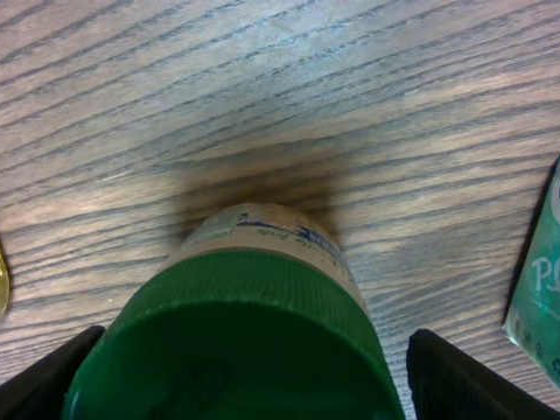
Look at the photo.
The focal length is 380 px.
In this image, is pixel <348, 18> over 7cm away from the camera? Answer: yes
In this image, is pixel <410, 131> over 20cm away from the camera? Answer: no
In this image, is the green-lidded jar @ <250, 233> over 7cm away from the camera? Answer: yes
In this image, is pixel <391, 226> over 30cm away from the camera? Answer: no
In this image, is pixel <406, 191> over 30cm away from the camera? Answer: no
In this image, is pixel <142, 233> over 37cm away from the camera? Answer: no
